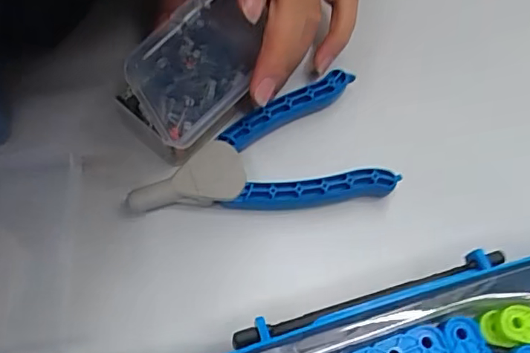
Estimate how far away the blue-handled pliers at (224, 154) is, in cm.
27.5
